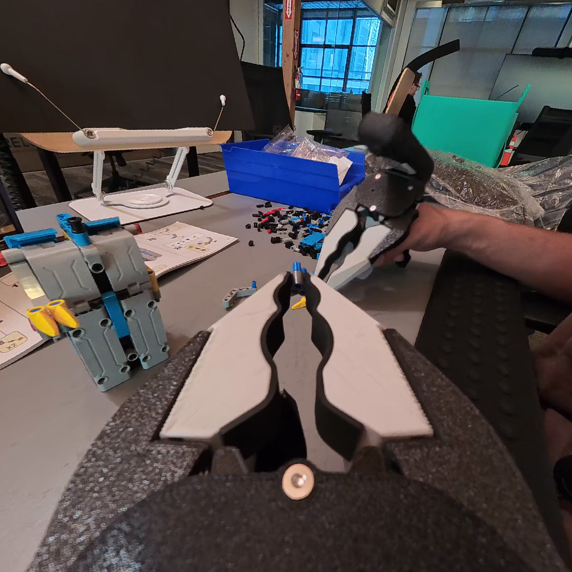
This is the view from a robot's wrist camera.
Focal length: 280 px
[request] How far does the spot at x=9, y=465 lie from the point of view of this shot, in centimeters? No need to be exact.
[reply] 18
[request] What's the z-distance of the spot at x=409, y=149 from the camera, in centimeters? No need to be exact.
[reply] 26
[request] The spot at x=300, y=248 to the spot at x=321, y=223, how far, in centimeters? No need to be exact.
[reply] 13
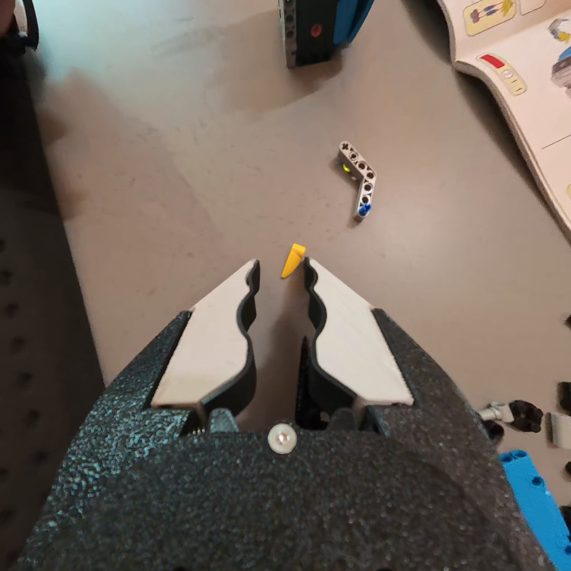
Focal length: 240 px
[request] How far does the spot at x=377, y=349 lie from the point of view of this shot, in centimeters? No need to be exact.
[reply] 8
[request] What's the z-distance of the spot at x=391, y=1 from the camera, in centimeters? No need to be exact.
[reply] 18
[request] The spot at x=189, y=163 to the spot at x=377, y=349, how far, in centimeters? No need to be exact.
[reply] 17
